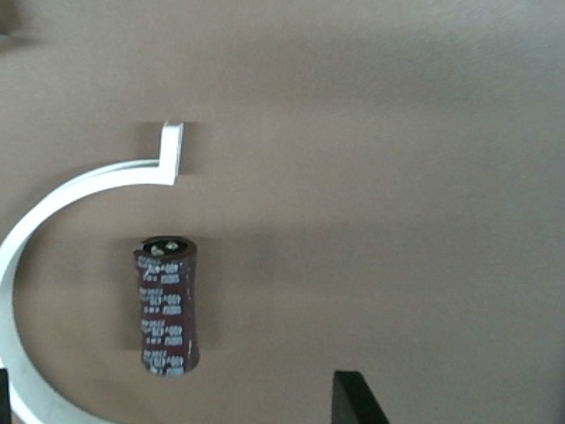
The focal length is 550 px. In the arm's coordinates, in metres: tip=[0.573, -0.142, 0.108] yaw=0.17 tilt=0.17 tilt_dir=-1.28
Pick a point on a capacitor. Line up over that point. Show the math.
Capacitor: pixel (168, 304)
Going straight down, the gripper lands at: (178, 283)
Offset right in the picture ≈ -0.005 m
Offset up in the picture ≈ -0.010 m
Picture right, in the arm's axes = (cos(yaw), sin(yaw)) = (cos(0.17), sin(0.17)) = (0.986, 0.169)
Picture up, in the arm's axes = (-sin(yaw), cos(yaw)) = (-0.169, 0.986)
Move = offset right * picture right + offset up * picture up = -0.005 * (0.986, 0.169) + (-0.010) * (-0.169, 0.986) = (-0.003, -0.011) m
Goal = tip + move = (0.573, -0.142) + (-0.003, -0.011) = (0.570, -0.153) m
Length of the move = sqrt((-0.003)^2 + (-0.011)^2) = 0.011 m
Already lined up (within 0.02 m)? 0.011 < 0.02, so yes
